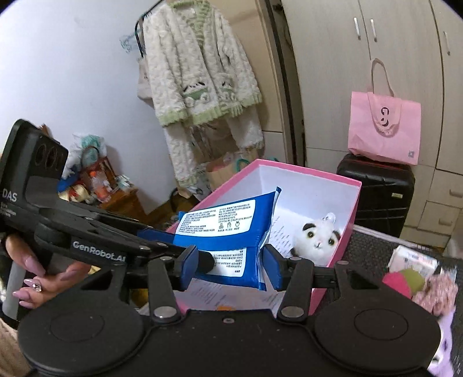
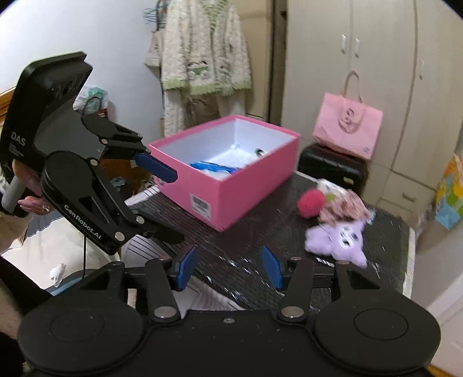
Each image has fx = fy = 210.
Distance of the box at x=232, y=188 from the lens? 342mm, roughly.
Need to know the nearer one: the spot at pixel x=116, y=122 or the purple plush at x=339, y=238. The purple plush at x=339, y=238 sits closer.
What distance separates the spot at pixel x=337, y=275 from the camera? Roughly 76mm.
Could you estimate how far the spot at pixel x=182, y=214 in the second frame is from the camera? I'd say 422mm.
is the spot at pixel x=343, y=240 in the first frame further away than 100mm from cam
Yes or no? Yes.
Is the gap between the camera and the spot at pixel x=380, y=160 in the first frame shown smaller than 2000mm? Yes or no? Yes.
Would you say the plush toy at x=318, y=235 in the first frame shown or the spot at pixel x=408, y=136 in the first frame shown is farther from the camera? The spot at pixel x=408, y=136 in the first frame shown is the more distant one.
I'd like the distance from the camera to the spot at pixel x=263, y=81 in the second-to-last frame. It's 1066mm away.
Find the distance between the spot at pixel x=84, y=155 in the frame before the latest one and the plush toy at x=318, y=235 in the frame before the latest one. Somewhere around 1267mm.
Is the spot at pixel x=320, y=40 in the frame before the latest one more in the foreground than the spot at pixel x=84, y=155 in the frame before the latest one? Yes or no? Yes.
